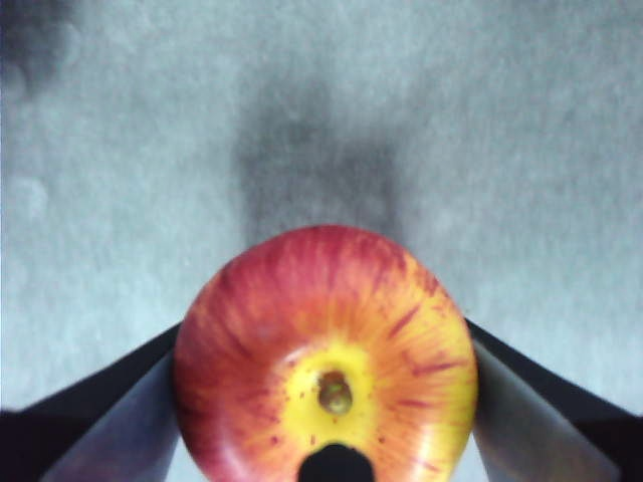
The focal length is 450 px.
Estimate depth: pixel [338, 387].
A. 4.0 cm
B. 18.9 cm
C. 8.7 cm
C. 8.7 cm

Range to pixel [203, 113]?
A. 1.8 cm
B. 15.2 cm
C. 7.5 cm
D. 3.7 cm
B. 15.2 cm

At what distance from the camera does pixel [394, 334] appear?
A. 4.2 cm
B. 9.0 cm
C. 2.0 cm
B. 9.0 cm

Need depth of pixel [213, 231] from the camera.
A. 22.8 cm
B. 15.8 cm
B. 15.8 cm

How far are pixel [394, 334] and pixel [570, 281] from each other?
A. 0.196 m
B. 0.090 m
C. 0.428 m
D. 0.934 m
B. 0.090 m

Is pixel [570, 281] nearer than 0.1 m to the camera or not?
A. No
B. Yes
A. No

